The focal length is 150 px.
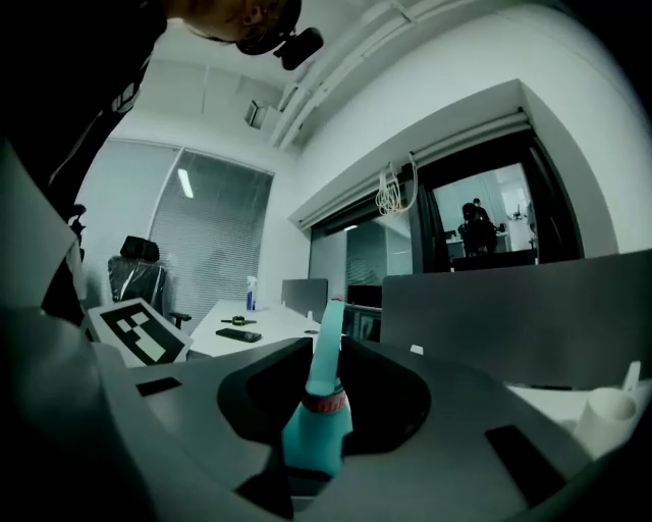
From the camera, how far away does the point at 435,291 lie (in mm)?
336

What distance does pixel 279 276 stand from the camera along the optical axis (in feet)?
5.47

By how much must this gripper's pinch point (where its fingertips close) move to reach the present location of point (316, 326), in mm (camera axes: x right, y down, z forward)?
(-50, 276, 646)

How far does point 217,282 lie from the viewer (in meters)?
1.30

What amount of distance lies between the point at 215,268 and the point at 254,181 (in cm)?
105.6

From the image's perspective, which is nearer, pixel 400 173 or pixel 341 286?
pixel 400 173

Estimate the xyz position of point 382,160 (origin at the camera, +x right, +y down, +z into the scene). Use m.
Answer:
(0.342, -0.631, 0.828)

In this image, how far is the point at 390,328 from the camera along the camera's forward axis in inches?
16.92

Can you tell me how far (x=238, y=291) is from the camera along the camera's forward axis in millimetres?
1415

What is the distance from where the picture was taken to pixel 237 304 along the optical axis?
119.8 centimetres

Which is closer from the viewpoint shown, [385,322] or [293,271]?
[385,322]

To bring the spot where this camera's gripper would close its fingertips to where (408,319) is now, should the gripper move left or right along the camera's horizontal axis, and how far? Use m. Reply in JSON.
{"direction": "right", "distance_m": 0.232}

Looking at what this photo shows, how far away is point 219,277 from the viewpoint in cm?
131.9

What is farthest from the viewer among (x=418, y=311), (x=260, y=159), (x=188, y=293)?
(x=260, y=159)

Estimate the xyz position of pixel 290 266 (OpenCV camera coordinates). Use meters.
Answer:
(-0.423, 0.050, 1.756)

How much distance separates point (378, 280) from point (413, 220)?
78.3cm

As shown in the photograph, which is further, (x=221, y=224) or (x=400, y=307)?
(x=221, y=224)

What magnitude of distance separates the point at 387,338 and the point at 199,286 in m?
1.59

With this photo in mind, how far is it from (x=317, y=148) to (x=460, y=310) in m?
1.84

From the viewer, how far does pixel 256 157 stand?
5.203 feet

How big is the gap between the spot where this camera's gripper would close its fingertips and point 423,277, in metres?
0.37

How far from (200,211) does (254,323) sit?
132.5 cm

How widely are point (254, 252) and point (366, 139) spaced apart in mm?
1426

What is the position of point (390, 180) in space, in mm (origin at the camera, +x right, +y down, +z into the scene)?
(393, -505, 856)

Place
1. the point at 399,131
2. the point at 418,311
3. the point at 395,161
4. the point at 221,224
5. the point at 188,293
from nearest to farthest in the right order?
the point at 418,311
the point at 399,131
the point at 395,161
the point at 188,293
the point at 221,224

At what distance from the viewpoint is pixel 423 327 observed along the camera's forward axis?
34.7cm

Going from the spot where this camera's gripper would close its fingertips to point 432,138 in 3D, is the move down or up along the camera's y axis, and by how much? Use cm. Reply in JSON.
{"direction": "up", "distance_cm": 71.3}
